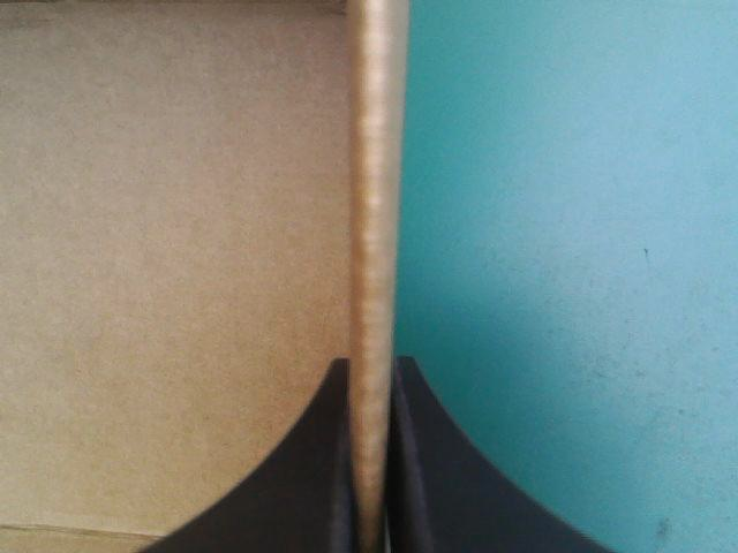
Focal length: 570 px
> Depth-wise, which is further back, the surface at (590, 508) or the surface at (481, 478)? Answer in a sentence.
Between the surface at (590, 508) and the surface at (481, 478), the more distant from the lens is the surface at (590, 508).
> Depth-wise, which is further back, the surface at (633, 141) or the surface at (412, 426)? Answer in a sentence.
Between the surface at (633, 141) and the surface at (412, 426), the more distant from the lens is the surface at (633, 141).
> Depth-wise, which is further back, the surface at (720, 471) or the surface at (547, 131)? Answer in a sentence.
Between the surface at (720, 471) and the surface at (547, 131), the more distant from the lens is the surface at (547, 131).
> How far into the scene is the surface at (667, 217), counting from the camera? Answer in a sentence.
In this image, the depth of the surface at (667, 217) is roughly 33.1 centimetres.
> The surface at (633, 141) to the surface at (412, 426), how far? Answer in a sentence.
The actual distance between the surface at (633, 141) and the surface at (412, 426) is close to 31.6 centimetres.
